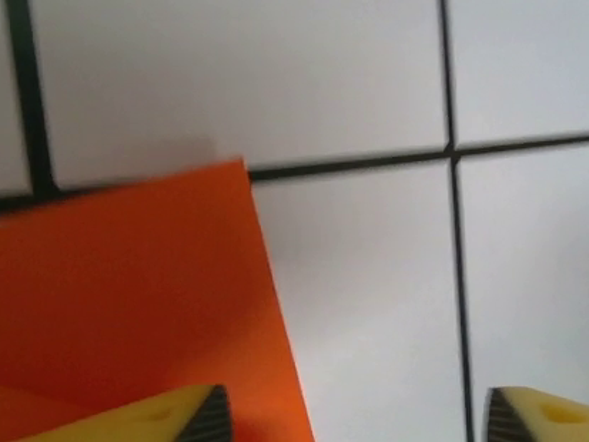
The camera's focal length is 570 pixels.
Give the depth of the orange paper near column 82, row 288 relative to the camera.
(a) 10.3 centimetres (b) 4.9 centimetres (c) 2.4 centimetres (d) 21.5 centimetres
a
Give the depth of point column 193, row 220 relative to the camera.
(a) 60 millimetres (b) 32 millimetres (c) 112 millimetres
c
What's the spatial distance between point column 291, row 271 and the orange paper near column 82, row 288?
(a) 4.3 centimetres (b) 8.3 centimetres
a
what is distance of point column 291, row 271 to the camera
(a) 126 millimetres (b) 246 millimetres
a
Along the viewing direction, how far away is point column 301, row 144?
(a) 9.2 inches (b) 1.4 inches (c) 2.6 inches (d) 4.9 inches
d
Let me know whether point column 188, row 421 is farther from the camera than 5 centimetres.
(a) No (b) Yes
b
